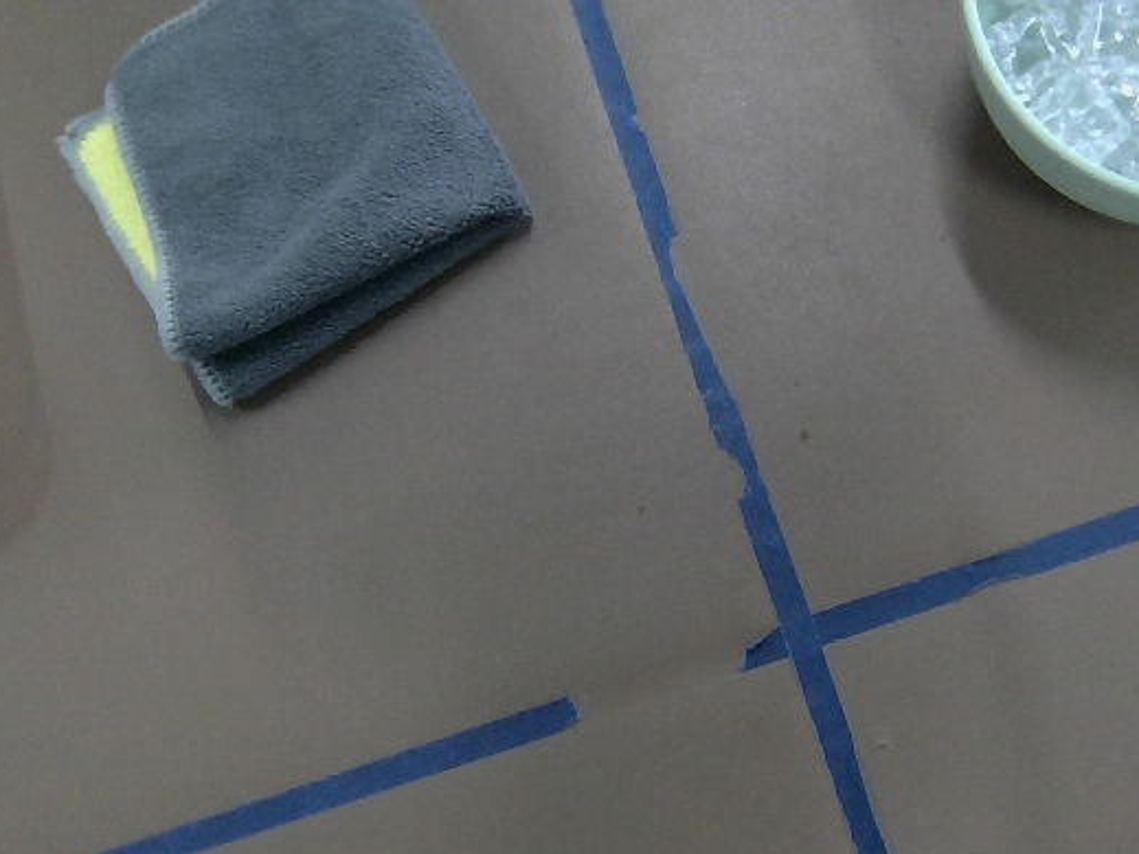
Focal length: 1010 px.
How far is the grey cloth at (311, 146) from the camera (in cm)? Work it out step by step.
Actual span ≈ 11.2 cm
Edges: (156, 241), (449, 64)
Span in the image = √((449 − 156)² + (241 − 64)²) = 342 px
Distance from the camera = focal length × actual span / span in the image = 1010 × 11.2 / 342 = 33.1 cm
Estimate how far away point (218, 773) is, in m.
0.324
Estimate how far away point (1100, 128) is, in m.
0.274
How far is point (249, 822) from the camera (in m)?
0.321
